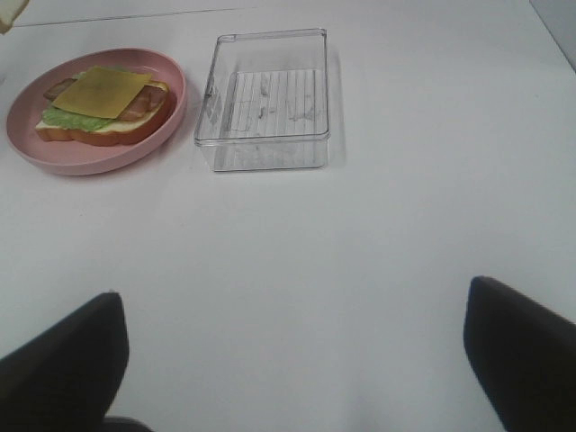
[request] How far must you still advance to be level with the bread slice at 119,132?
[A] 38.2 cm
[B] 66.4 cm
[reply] [A] 38.2 cm
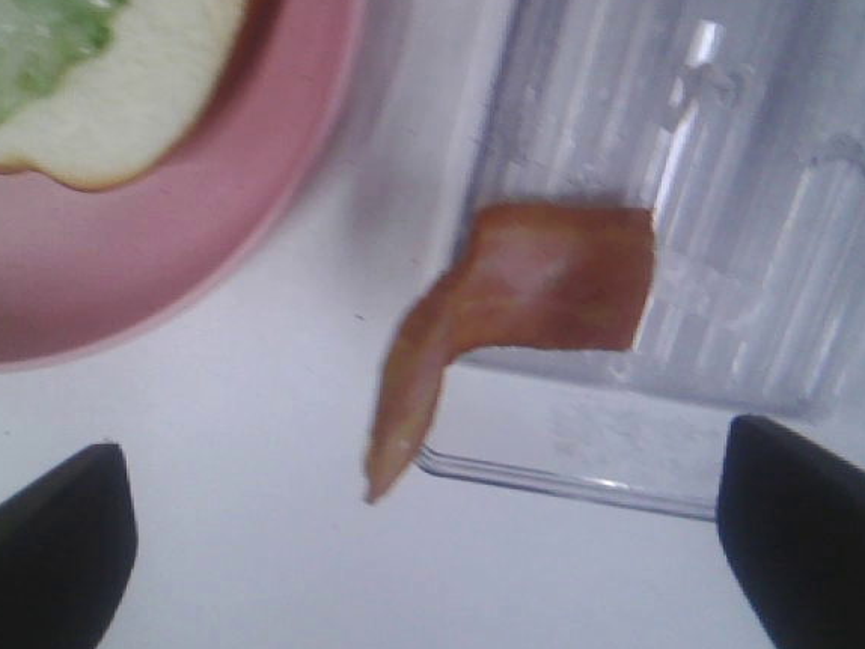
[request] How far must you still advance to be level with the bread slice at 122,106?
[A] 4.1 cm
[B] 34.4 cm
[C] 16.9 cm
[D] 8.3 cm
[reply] [D] 8.3 cm
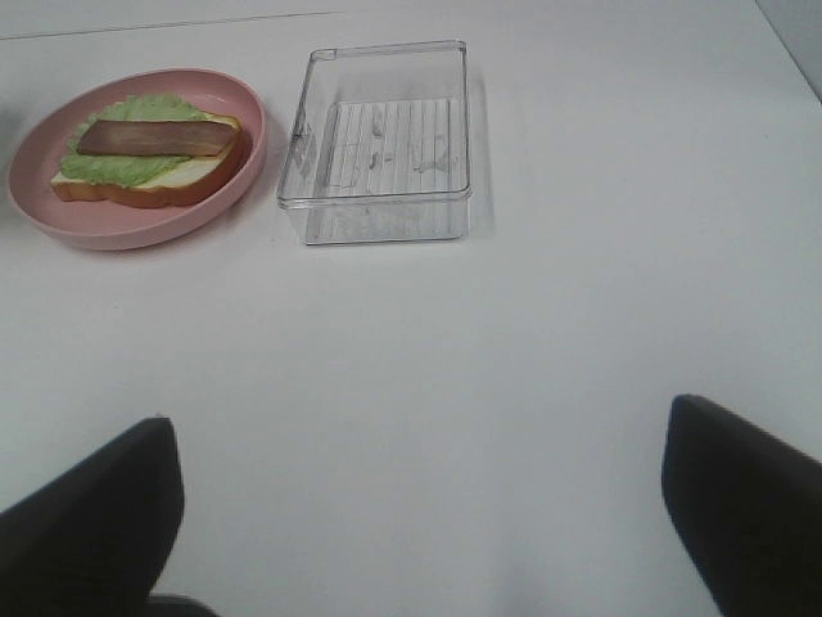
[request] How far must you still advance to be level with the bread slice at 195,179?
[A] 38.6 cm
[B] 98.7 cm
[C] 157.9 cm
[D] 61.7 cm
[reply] [A] 38.6 cm
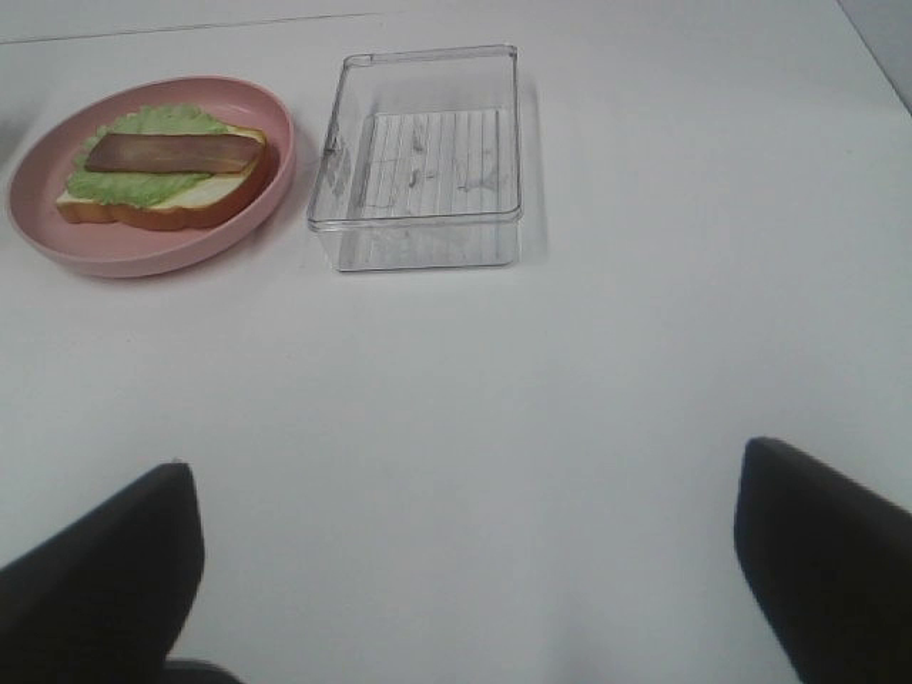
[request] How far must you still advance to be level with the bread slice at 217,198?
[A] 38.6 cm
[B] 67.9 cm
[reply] [A] 38.6 cm
